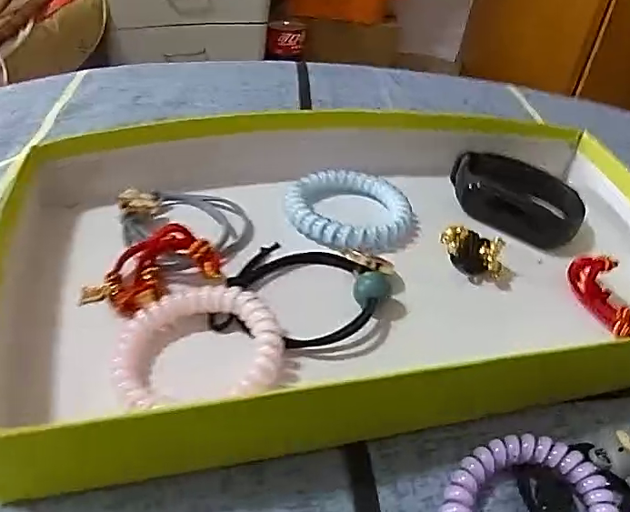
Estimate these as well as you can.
How much depth separates the pink coil @ (202, 358) from the black wristband @ (517, 199)? Reply in plain English. -> Relative to the camera, the black wristband @ (517, 199) is deeper than the pink coil @ (202, 358) by 2.4 inches.
Could you tell me how far apart point (55, 463) and the light blue coil @ (349, 210) really are? Reply in plain English. -> A straight line from point (55, 463) to the light blue coil @ (349, 210) would be 6.3 inches long.
Need to know the nearer one: point (429, 43) or the light blue coil @ (349, 210). Reply in plain English. -> Of point (429, 43) and the light blue coil @ (349, 210), the one in front from the camera's view is the light blue coil @ (349, 210).
Estimate, in the real 3D scene, the distance from the pink coil @ (202, 358) to the black wristband @ (517, 199). Reply in plain English. -> The distance of the pink coil @ (202, 358) from the black wristband @ (517, 199) is about 5.9 inches.
